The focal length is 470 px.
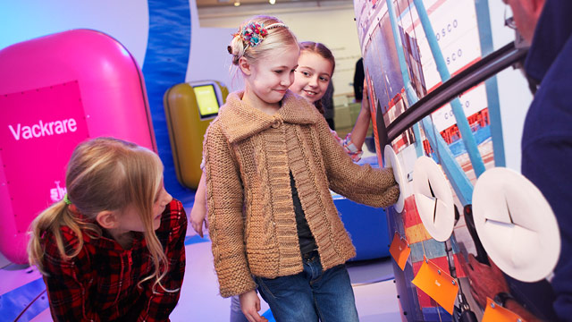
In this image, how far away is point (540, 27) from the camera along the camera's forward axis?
0.60 m

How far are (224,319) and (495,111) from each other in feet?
6.39

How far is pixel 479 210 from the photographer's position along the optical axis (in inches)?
31.0

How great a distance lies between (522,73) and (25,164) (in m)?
3.01

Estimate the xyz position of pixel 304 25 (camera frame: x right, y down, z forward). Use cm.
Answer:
(34, -249, 859)

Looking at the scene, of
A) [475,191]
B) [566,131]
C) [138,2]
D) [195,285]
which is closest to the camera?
[566,131]

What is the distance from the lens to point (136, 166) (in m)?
1.21

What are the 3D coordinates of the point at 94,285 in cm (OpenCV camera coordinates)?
(-52, 34, 126)

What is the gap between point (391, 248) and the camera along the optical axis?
1.39 metres

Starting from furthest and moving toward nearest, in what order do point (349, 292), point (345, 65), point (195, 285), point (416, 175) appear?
1. point (345, 65)
2. point (195, 285)
3. point (349, 292)
4. point (416, 175)

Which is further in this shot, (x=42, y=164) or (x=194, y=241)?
(x=194, y=241)

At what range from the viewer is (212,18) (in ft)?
26.9

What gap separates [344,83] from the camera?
28.9ft

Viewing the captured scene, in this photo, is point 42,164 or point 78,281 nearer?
point 78,281

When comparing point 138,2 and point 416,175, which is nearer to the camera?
point 416,175

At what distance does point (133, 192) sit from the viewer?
3.93 ft

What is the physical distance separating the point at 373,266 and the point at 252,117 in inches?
71.8

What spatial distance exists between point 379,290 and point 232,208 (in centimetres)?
147

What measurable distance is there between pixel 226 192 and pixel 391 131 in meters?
0.46

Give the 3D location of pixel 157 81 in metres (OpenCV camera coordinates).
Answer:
(-1.47, -0.91, 5.35)

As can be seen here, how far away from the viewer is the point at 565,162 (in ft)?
1.94

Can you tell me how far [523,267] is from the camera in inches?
27.3

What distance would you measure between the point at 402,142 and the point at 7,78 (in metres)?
2.75
